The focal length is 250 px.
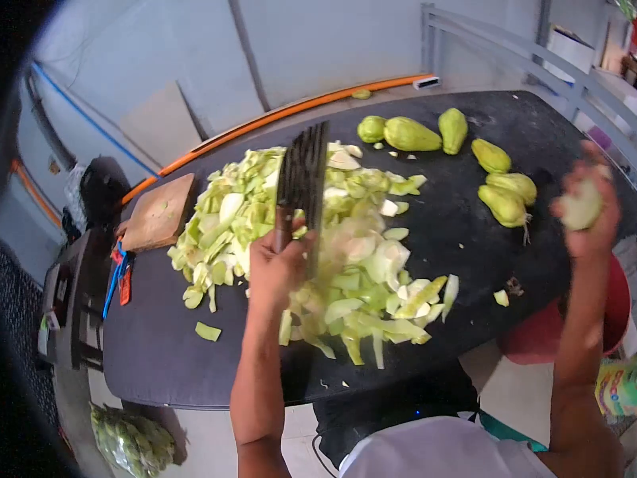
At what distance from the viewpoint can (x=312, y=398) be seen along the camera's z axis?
0.333 meters

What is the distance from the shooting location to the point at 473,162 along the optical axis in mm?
507

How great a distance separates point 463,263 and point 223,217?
505mm

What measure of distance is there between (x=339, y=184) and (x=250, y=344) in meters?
0.340

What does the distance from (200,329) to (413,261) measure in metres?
0.432

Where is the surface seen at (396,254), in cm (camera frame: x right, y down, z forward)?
(13.0, 2.7, 39.5)

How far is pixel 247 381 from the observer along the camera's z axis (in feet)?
0.951

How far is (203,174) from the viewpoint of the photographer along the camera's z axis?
712 millimetres

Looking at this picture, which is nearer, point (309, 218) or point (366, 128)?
point (309, 218)

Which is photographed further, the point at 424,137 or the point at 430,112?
the point at 430,112

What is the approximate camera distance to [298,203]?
1.028 feet

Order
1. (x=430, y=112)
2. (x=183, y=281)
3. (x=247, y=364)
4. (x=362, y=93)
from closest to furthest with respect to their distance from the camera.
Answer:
(x=247, y=364), (x=183, y=281), (x=430, y=112), (x=362, y=93)

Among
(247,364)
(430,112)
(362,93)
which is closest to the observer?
(247,364)

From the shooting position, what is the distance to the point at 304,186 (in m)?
0.312

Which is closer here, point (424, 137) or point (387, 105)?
point (424, 137)

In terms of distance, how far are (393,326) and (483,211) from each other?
0.309 meters

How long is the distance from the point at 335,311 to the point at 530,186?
45.7 centimetres

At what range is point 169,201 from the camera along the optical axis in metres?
0.641

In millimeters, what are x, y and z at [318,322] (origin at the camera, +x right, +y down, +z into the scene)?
(-3, 136, 384)

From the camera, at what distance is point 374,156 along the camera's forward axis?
56.9 cm

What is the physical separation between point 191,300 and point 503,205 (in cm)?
65.6

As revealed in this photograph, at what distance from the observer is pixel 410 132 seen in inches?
19.35

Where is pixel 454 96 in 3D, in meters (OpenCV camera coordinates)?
(0.451, -0.499, 0.648)
